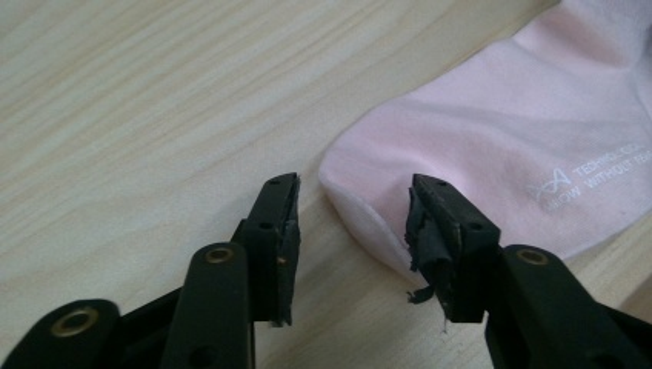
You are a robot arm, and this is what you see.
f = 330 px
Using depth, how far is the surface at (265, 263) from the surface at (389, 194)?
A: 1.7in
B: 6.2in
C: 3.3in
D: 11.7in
A
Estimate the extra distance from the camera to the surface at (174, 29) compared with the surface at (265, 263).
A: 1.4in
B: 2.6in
B
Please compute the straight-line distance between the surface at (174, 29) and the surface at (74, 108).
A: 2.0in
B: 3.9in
A
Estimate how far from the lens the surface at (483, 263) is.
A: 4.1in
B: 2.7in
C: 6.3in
B
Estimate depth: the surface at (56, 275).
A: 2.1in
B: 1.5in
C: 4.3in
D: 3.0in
C
